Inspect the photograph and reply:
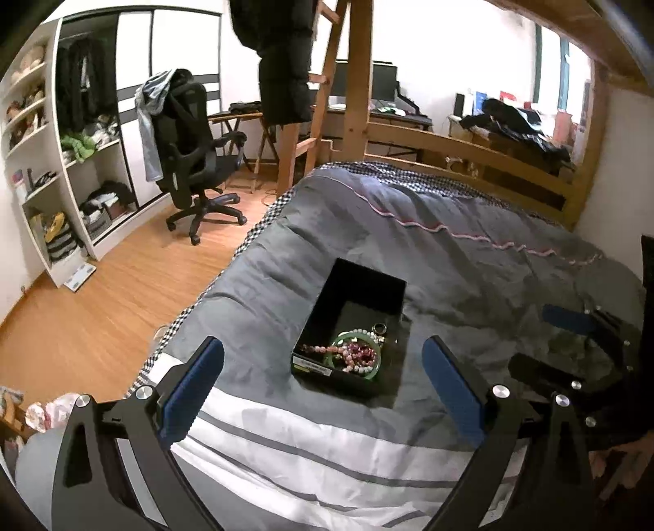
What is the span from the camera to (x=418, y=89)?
155.6 cm

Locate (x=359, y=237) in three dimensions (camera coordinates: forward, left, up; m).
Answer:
(0.474, -0.066, 0.066)

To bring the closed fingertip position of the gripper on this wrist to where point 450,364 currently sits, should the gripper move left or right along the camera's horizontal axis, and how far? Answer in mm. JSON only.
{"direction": "right", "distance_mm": 49}

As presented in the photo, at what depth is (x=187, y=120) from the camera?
1.016m

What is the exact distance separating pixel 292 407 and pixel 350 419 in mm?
70

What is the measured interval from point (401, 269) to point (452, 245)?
0.155 m

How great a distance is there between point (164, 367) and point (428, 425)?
0.337 metres

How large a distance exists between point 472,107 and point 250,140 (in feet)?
6.697

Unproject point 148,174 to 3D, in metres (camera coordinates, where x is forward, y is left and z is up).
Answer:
(1.047, 0.956, 0.530)

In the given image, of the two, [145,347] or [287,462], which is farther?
[145,347]

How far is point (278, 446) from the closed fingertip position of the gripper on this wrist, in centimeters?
17.4

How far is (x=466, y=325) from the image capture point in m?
0.393

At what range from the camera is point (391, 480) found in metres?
0.197

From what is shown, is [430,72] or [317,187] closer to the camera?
[317,187]

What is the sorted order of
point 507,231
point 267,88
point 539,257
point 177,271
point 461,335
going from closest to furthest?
point 461,335 → point 267,88 → point 539,257 → point 507,231 → point 177,271

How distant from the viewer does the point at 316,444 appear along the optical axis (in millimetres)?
216

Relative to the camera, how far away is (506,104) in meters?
0.761

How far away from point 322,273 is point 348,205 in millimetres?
161

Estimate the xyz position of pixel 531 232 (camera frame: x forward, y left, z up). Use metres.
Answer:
(0.578, -0.638, 0.122)

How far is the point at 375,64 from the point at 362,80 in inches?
43.90

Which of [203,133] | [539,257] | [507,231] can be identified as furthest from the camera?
[203,133]

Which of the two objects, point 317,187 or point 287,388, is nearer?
point 287,388

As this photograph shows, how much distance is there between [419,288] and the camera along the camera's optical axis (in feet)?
1.446

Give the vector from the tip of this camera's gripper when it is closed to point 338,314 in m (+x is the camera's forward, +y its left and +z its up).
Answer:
(0.265, -0.023, -0.033)

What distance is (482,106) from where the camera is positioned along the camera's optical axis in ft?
3.053

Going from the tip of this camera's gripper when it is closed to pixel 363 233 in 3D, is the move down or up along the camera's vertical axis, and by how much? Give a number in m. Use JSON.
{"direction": "up", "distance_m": 0.110}

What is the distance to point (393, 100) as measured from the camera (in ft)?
5.155
